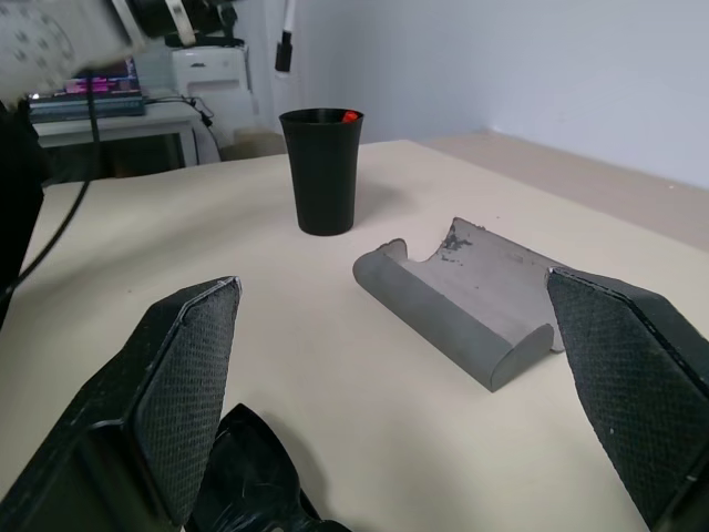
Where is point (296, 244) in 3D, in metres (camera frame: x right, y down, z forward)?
(-0.053, -0.021, 0.443)

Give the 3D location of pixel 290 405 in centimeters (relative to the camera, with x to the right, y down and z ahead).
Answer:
(-3.5, 8.3, 26.0)

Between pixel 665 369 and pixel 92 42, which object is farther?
pixel 92 42

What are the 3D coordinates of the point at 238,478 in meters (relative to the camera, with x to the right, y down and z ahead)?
(-0.051, 0.099, 0.202)

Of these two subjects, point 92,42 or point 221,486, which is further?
point 92,42

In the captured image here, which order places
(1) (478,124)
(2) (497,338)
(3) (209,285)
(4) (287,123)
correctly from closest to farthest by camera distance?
(3) (209,285)
(2) (497,338)
(4) (287,123)
(1) (478,124)

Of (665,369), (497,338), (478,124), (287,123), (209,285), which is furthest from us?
(478,124)

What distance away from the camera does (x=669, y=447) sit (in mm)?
63

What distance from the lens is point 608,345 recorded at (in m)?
0.08

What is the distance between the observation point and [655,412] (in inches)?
2.58

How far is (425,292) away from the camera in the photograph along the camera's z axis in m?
0.30

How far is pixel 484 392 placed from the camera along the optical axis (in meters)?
0.27

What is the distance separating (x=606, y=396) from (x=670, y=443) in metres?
0.01

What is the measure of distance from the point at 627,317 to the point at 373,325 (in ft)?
0.86

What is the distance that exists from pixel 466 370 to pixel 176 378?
0.795 feet

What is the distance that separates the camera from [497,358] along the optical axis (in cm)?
26.0

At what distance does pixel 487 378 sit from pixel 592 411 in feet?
0.63

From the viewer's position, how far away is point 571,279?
0.09 metres

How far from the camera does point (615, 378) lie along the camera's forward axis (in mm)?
75

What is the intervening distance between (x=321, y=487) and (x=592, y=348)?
0.17 meters

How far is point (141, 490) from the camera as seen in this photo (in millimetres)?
61

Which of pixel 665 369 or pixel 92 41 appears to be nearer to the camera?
pixel 665 369

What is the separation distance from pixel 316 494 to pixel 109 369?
178 mm
